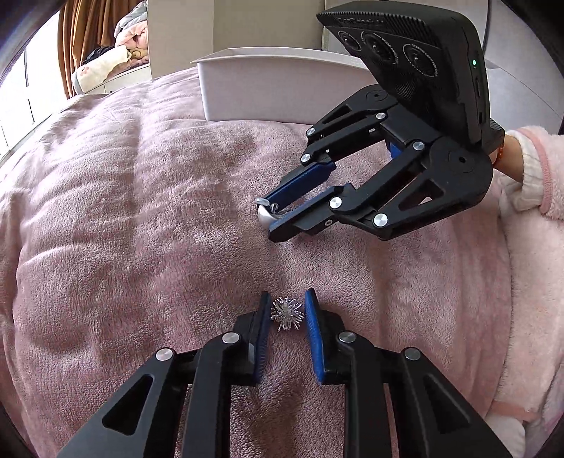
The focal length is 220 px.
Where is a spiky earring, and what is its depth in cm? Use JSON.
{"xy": [287, 313], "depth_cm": 11.6}
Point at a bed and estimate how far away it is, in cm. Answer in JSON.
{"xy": [141, 211], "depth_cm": 14.2}
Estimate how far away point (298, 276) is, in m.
0.136
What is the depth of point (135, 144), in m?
0.200
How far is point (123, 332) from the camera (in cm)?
8.7
